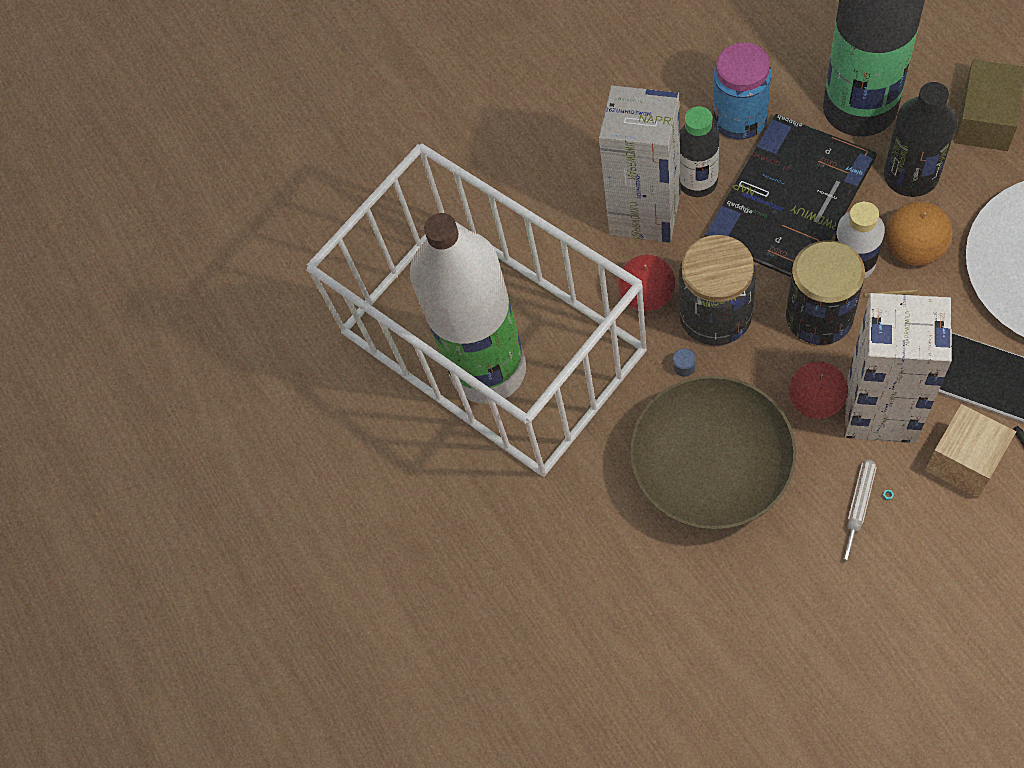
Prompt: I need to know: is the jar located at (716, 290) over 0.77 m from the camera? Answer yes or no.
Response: Yes

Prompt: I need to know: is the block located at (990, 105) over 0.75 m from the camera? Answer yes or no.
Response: Yes

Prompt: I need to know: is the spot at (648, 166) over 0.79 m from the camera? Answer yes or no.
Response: Yes

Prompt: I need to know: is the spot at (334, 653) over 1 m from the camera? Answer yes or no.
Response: Yes

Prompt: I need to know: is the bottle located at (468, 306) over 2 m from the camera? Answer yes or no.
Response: No

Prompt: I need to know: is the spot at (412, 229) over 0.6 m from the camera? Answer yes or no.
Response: Yes

